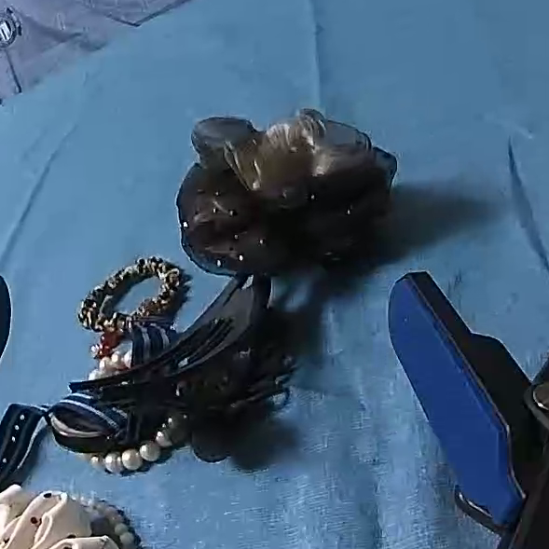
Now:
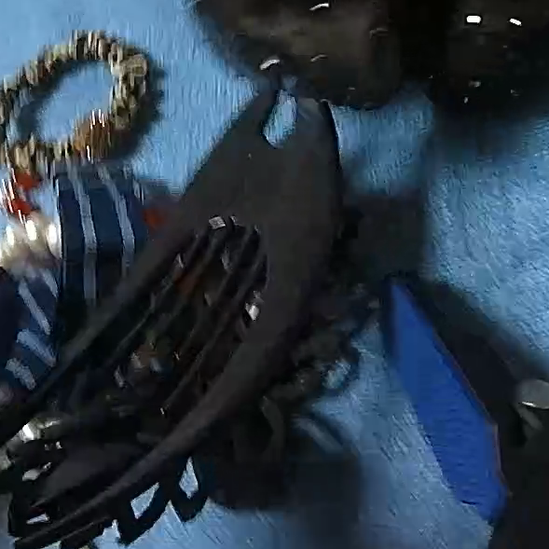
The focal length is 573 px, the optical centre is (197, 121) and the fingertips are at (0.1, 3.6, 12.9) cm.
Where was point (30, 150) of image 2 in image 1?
[113, 321]
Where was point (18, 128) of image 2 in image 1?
[104, 312]
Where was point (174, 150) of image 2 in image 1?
[192, 314]
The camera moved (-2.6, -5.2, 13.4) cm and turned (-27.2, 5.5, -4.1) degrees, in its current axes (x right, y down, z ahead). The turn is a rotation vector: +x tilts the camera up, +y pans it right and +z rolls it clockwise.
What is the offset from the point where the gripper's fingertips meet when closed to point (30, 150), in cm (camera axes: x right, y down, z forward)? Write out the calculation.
In image 1: (113, 321)
Lens distortion: too large to triangulate
Depth by eye ~ 17.9 cm
Right of the camera ~ -5.4 cm
Down from the camera ~ 1.0 cm
Offset = (right, down, depth) - fingertips = (-5.4, 1.0, 17.9) - (0.1, 3.6, 12.9) = (-5.5, -2.6, 5.0) cm
Between the fingers? no
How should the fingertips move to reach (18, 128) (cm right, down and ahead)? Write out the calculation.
In image 1: (104, 312)
Lens distortion: too large to triangulate
Depth by eye ~ 19.6 cm
Right of the camera ~ -6.4 cm
Down from the camera ~ 0.3 cm
Offset = (right, down, depth) - fingertips = (-6.4, 0.3, 19.6) - (0.1, 3.6, 12.9) = (-6.5, -3.3, 6.7) cm
Between the fingers? no
